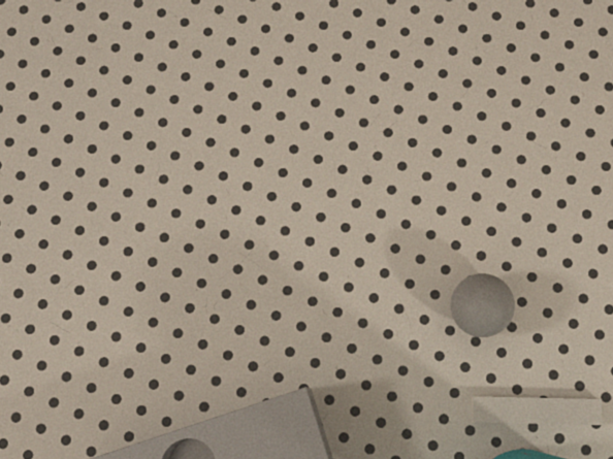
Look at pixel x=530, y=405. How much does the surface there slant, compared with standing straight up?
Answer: ~90 deg
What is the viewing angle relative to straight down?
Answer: ~14 deg
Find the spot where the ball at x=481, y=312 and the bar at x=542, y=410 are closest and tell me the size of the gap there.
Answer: ~3.8cm
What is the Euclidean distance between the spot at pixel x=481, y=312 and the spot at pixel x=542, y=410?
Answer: ~7.7cm
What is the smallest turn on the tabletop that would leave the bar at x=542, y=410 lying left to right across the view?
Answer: ~2 deg
